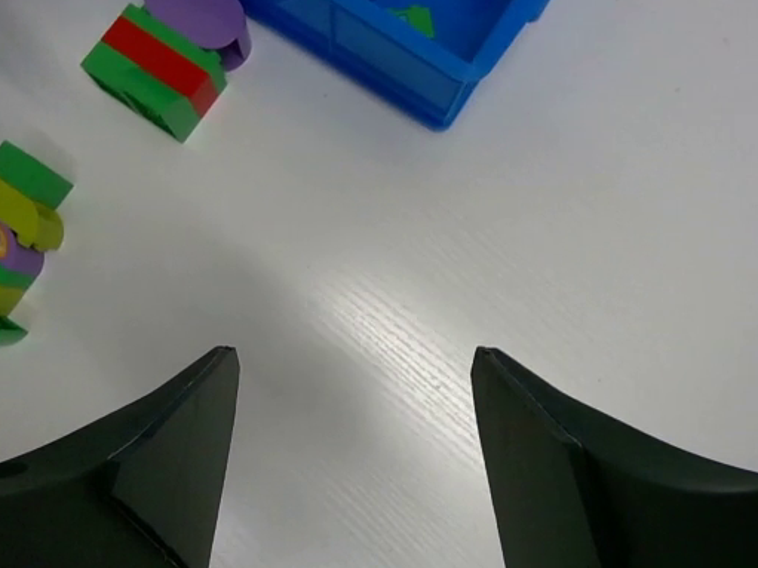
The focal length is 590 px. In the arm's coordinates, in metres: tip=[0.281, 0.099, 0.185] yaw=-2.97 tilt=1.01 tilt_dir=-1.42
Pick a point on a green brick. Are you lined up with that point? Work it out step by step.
Green brick: at (152, 98)
Spot straight below the gripper: (343, 363)
Offset right in the image: about -0.105 m
Offset up in the image: about 0.142 m
Image right, in the arm's axes = (cos(yaw), sin(yaw)) = (cos(-2.97), sin(-2.97)) = (-0.985, -0.171)
Image up, in the arm's axes = (-sin(yaw), cos(yaw)) = (0.171, -0.985)
Move = offset right * image right + offset up * image up = -0.105 * (-0.985, -0.171) + 0.142 * (0.171, -0.985) = (0.128, -0.122) m
Goal = tip + move = (0.281, 0.099) + (0.128, -0.122) = (0.409, -0.023) m
Length of the move = sqrt(0.128^2 + (-0.122)^2) = 0.177 m
Lined up (within 0.02 m)? 0.177 >= 0.02, so no
